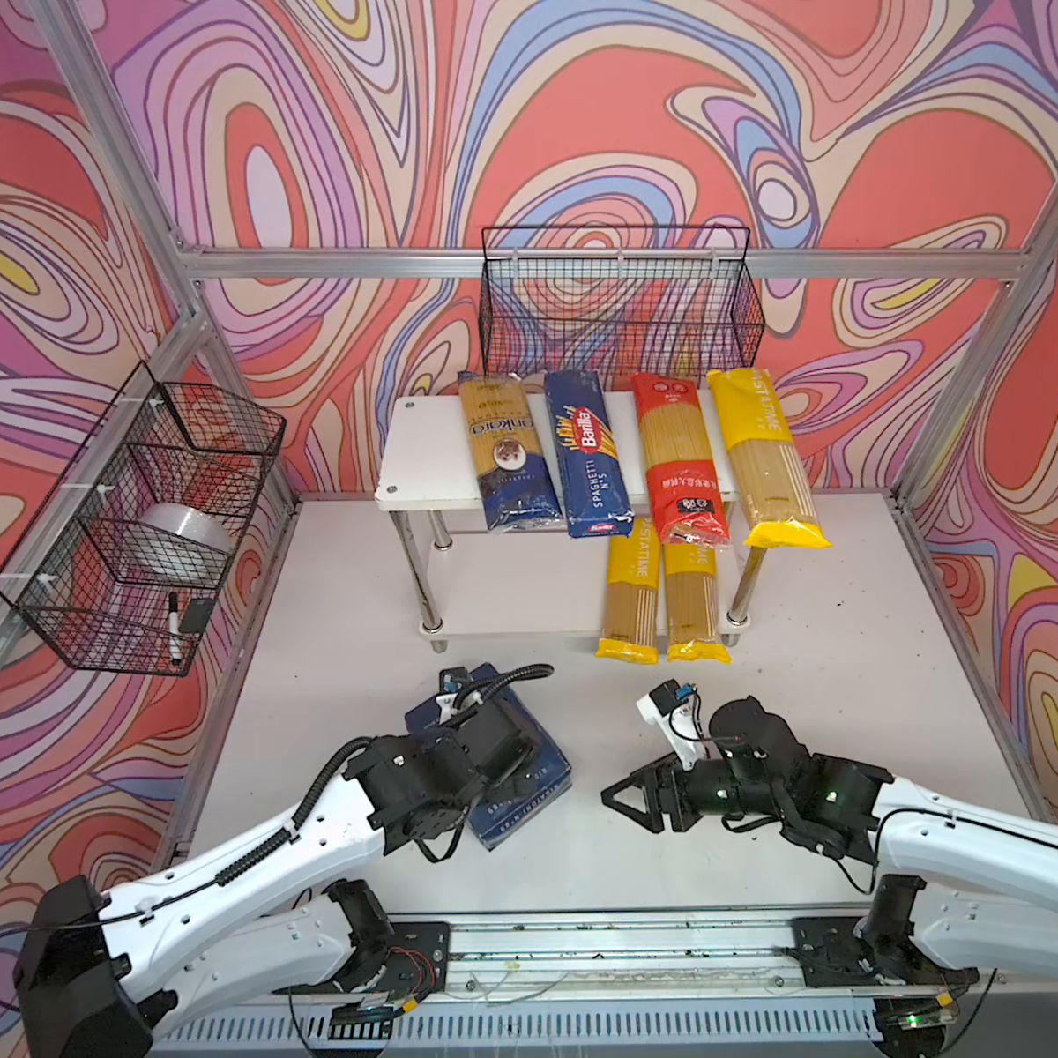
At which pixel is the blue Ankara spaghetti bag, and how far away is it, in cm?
(517, 484), 72.7 cm
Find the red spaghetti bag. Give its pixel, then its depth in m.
(681, 455), 0.756 m
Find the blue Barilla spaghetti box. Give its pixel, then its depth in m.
(596, 495), 0.697 m
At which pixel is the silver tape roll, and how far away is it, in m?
(175, 528), 0.746 m
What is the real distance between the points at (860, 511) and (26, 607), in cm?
126.2
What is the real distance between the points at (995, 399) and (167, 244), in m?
1.246
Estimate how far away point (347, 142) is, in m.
0.823
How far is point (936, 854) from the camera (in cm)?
52.2
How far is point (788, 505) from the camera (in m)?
0.700
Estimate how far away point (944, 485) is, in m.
1.171
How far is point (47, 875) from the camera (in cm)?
69.2
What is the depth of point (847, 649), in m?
1.038
